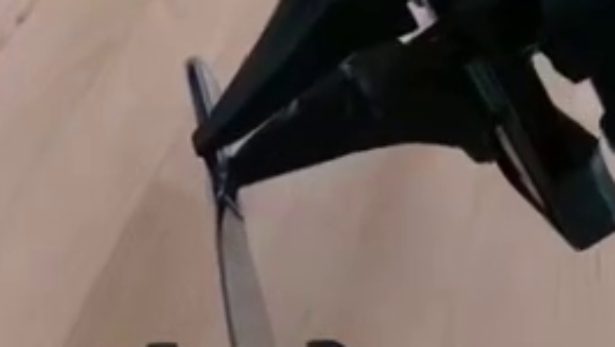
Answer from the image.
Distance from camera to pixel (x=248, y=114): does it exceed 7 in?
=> yes
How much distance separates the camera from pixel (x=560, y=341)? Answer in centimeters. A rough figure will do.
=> Estimated at 35 cm.
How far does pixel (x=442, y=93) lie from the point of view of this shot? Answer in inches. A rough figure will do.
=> 9 in, roughly.
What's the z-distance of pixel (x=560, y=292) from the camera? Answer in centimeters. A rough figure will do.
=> That's 37 cm.
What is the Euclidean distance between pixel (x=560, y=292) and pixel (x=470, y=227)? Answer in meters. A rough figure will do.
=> Around 0.05 m.
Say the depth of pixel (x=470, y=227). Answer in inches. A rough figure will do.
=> Approximately 15 in.
